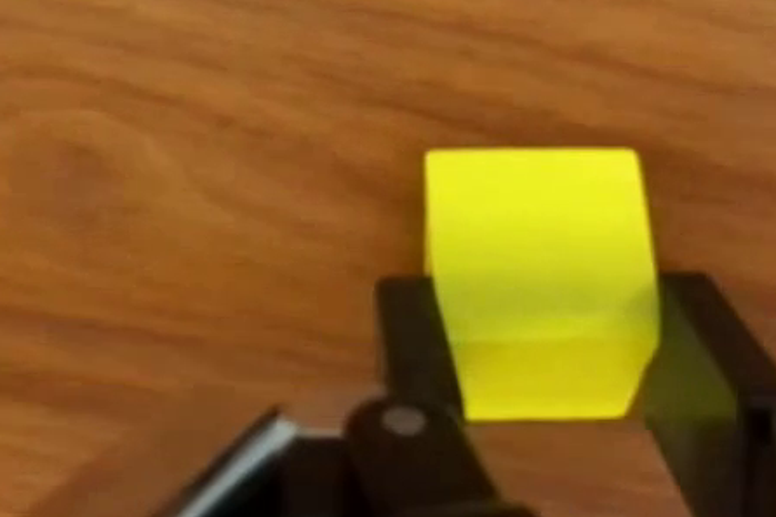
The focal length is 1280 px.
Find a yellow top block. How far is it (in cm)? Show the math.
Location: (535, 209)
Edges: (542, 150), (542, 418)
Apparent size = 418 - 150 = 268 px
Physical size: about 3.5 cm
Distance = focal length * physical size / apparent size = 1280 * 3.5 / 268 = 16.7 cm
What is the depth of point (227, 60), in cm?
17.5
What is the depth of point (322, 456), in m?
0.13
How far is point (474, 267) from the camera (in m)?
0.16
